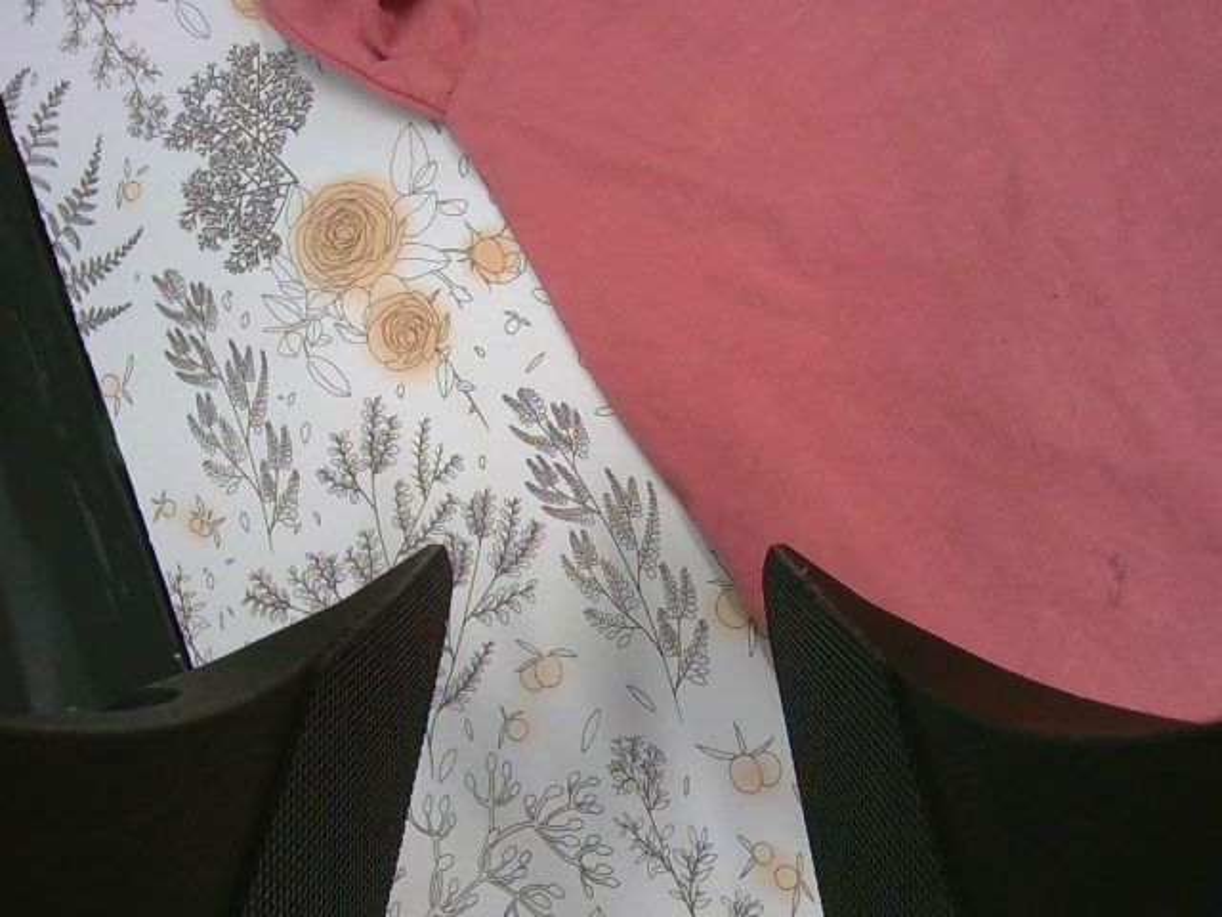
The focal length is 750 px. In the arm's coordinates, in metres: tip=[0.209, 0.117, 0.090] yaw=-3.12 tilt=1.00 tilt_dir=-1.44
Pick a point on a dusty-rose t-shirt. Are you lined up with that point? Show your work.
Dusty-rose t-shirt: pixel (875, 258)
Going straight down, the gripper lands at: (653, 561)
Error right in the image ≈ 0.067 m
Error up in the image ≈ 0.089 m
Image right, in the arm's axes = (cos(yaw), sin(yaw)) = (cos(-3.12), sin(-3.12)) = (-1.000, -0.022)
Image up, in the arm's axes = (-sin(yaw), cos(yaw)) = (0.022, -1.000)
Move = error right × image right + error up × image up = 0.067 × (-1.000, -0.022) + 0.089 × (0.022, -1.000) = (-0.065, -0.090) m
Target = tip + move = (0.209, 0.117) + (-0.065, -0.090) = (0.144, 0.027) m
Length of the move = √((-0.065)² + (-0.090)²) = 0.111 m
Lined up (within 0.02 m)? 0.111 ≥ 0.02, so no
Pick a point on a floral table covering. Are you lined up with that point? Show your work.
Floral table covering: pixel (346, 383)
Going straight down, the gripper lands at: (653, 561)
Error right in the image ≈ -0.103 m
Error up in the image ≈ 0.059 m
Image right, in the arm's axes = (cos(yaw), sin(yaw)) = (cos(-3.12), sin(-3.12)) = (-1.000, -0.022)
Image up, in the arm's axes = (-sin(yaw), cos(yaw)) = (0.022, -1.000)
Move = error right × image right + error up × image up = -0.103 × (-1.000, -0.022) + 0.059 × (0.022, -1.000) = (0.104, -0.057) m
Target = tip + move = (0.209, 0.117) + (0.104, -0.057) = (0.313, 0.060) m
Length of the move = √(0.104² + (-0.057)²) = 0.119 m
Lined up (within 0.02 m)? 0.119 ≥ 0.02, so no
